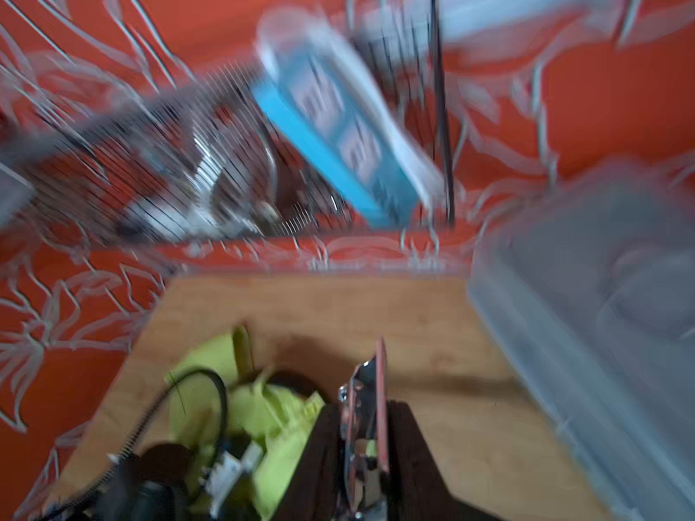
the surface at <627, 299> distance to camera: 9.3 in
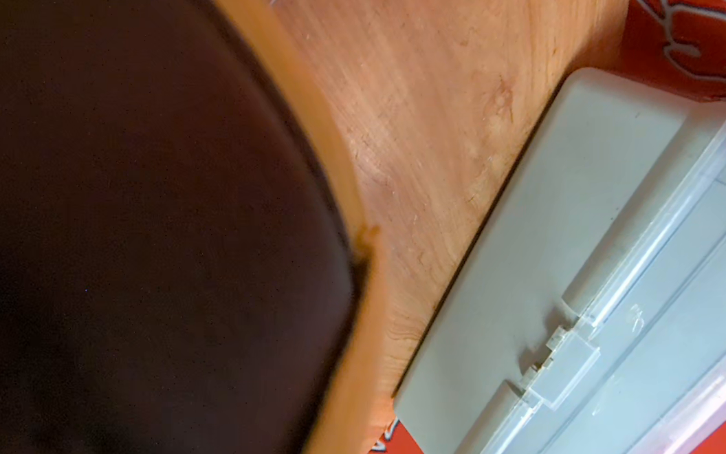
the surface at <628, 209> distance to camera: 13.9 in
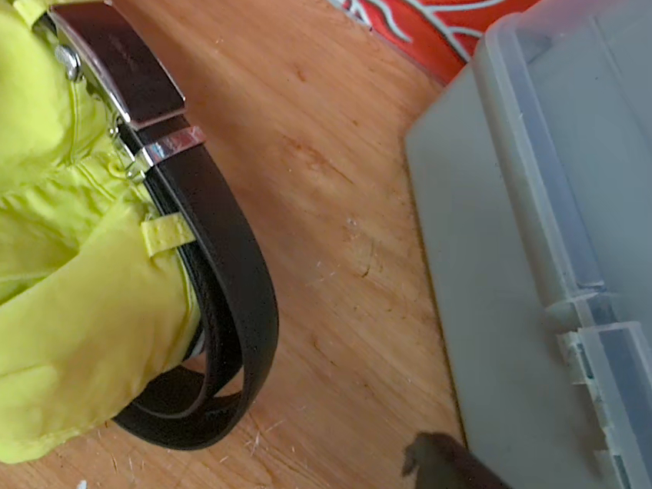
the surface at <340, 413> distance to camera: 13.3 in
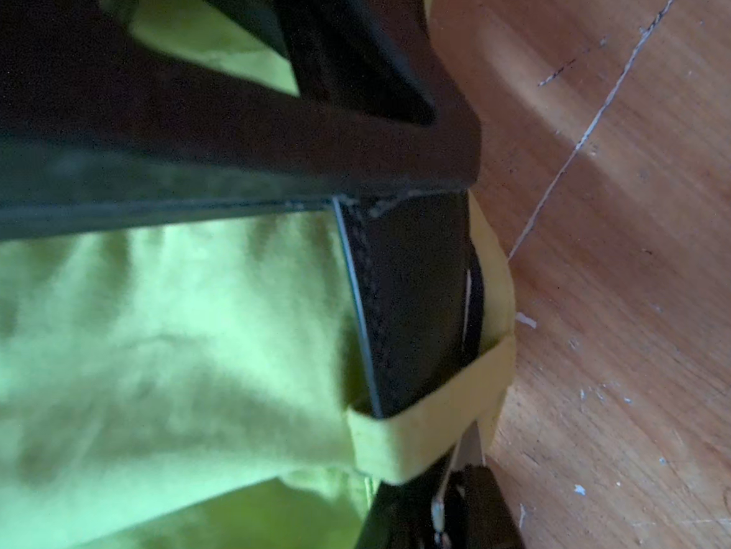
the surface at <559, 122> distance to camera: 6.2 in
